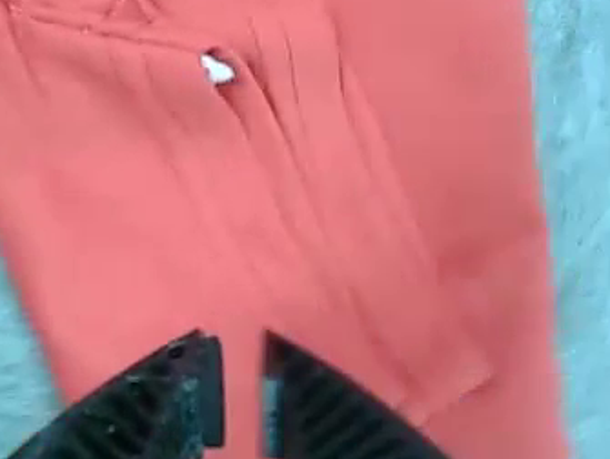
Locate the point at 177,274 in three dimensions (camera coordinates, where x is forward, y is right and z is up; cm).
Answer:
(18.8, -2.9, -1.0)

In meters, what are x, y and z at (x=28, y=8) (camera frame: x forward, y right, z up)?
(0.164, -0.055, 0.044)

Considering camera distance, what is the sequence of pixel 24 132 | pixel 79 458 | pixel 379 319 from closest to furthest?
pixel 79 458 < pixel 24 132 < pixel 379 319

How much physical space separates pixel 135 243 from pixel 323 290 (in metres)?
0.05

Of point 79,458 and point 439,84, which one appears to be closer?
point 79,458

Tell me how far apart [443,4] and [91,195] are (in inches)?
3.66

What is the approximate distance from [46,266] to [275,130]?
0.199ft

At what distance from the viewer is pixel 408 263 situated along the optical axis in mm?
211

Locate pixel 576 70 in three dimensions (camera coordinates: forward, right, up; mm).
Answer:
(222, 71, 42)

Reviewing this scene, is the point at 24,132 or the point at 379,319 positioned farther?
the point at 379,319

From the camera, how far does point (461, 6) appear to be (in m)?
0.20

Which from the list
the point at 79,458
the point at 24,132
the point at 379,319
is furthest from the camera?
the point at 379,319

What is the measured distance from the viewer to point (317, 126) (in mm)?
198

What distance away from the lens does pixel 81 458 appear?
100 millimetres

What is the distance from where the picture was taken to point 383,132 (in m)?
0.20

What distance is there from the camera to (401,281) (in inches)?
8.33

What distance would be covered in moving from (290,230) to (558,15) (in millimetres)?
88

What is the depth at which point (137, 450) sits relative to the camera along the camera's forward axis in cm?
10.4

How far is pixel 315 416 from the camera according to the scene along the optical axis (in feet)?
0.38

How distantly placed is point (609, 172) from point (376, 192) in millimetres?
74

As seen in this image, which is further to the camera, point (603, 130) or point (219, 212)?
point (603, 130)

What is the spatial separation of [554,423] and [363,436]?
0.15 meters

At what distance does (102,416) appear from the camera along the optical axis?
0.356ft
